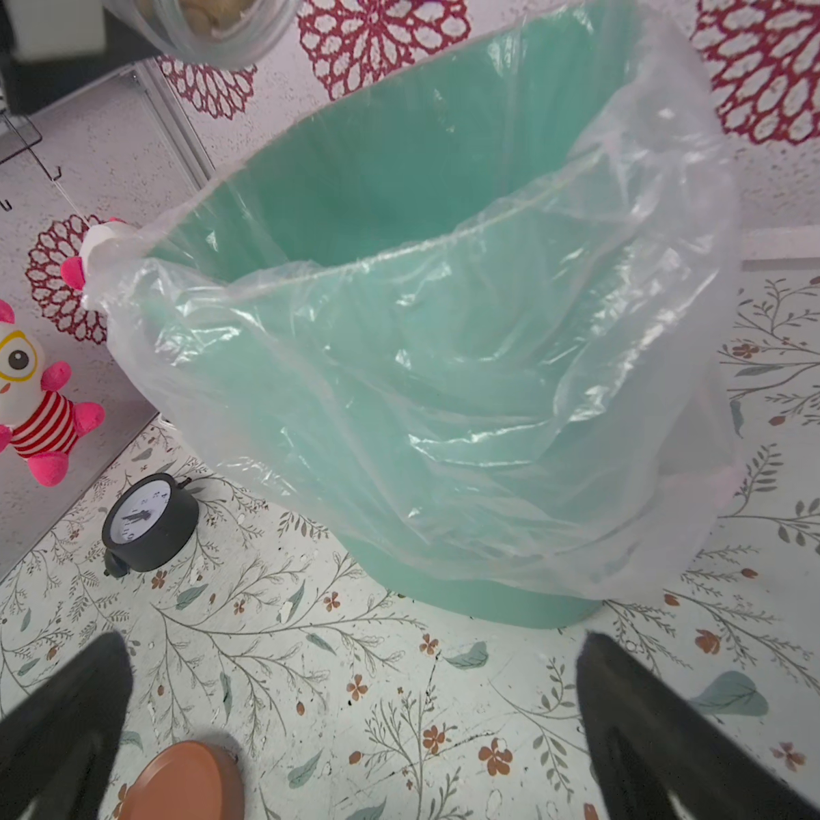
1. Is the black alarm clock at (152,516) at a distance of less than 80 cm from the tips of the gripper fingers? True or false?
True
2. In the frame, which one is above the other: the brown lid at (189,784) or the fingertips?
The fingertips
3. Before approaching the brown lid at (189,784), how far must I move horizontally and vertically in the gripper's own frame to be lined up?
10.6 cm left, 24.4 cm down
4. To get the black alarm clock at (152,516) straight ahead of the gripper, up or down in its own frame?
Down
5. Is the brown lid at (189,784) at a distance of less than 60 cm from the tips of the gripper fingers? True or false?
True
